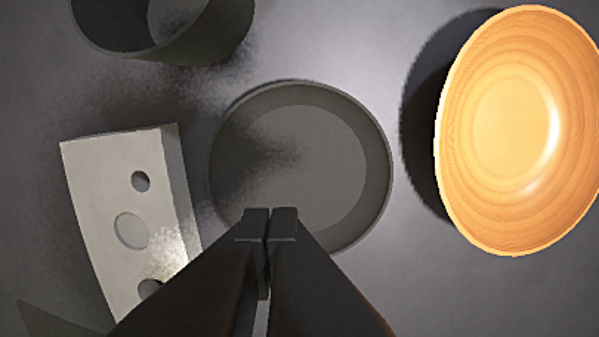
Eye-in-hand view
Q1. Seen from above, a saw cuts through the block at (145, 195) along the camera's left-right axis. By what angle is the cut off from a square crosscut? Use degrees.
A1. 11 degrees

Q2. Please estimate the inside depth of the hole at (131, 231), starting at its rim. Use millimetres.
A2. 4 mm

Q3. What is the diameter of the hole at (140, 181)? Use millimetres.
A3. 14 mm

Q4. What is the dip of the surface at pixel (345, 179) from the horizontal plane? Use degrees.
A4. 0 degrees

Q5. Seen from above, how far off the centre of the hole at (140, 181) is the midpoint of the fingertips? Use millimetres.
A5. 90 mm

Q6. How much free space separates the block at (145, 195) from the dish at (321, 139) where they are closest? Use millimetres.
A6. 19 mm

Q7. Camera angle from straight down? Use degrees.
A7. 14 degrees

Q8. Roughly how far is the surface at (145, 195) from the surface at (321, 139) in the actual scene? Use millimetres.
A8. 114 mm

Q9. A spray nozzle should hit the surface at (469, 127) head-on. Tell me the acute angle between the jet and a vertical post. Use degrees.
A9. 6 degrees

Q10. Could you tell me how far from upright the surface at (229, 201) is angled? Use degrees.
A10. 48 degrees

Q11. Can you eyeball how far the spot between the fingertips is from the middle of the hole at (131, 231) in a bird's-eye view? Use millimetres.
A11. 112 mm

